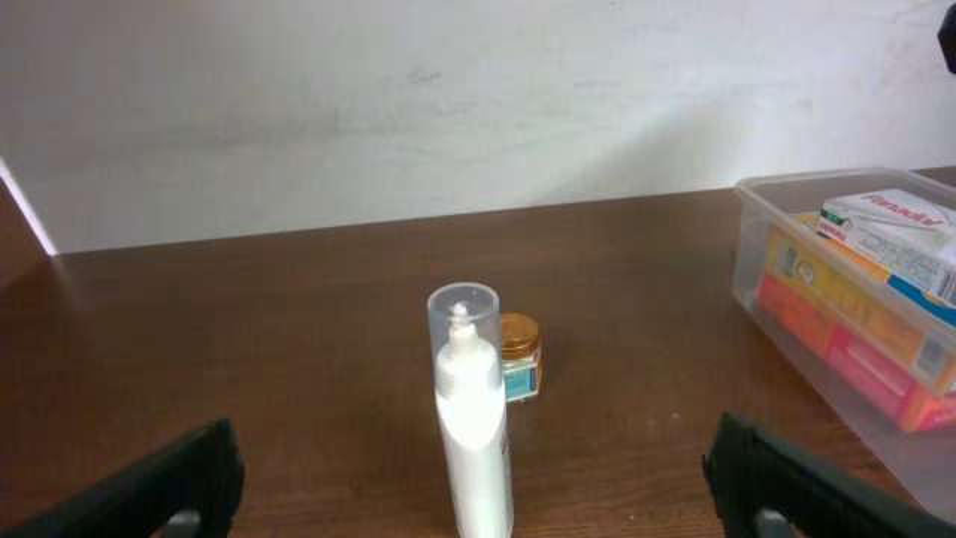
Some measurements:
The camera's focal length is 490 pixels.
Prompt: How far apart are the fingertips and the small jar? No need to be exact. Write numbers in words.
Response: two hundred twenty-four millimetres

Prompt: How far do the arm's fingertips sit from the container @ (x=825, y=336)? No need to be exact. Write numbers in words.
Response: three hundred ten millimetres

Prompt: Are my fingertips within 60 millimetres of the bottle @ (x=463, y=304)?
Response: no

